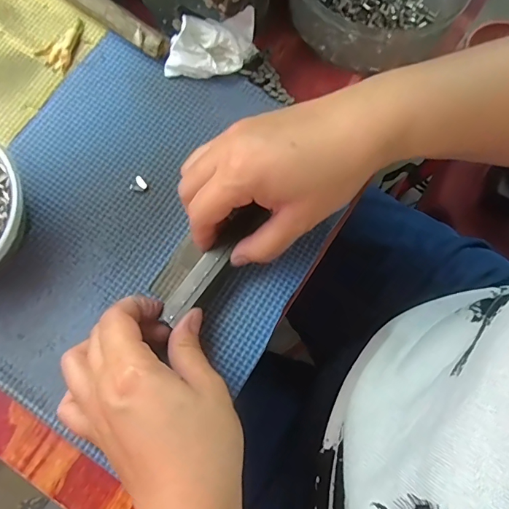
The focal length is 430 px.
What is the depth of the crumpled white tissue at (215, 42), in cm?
31.4
